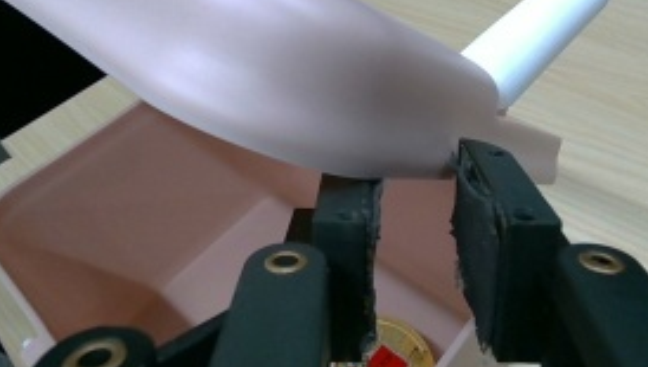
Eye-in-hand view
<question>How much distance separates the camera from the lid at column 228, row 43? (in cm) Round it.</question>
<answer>The camera is separated from the lid at column 228, row 43 by 8 centimeters.</answer>
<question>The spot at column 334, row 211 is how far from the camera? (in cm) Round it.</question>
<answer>The estimated depth of the spot at column 334, row 211 from the camera is 8 centimeters.</answer>
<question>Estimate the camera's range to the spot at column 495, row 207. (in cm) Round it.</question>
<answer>The picture puts the spot at column 495, row 207 at a depth of 8 centimeters.</answer>
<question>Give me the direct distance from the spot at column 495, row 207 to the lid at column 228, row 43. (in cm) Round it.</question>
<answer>Taking depth into account, the spot at column 495, row 207 and the lid at column 228, row 43 are 5 centimeters apart.</answer>
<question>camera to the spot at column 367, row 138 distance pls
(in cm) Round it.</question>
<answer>The depth of the spot at column 367, row 138 is 8 centimeters.</answer>
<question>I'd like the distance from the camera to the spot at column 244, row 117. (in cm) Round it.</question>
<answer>Along the camera's viewing axis, the spot at column 244, row 117 is 8 centimeters out.</answer>
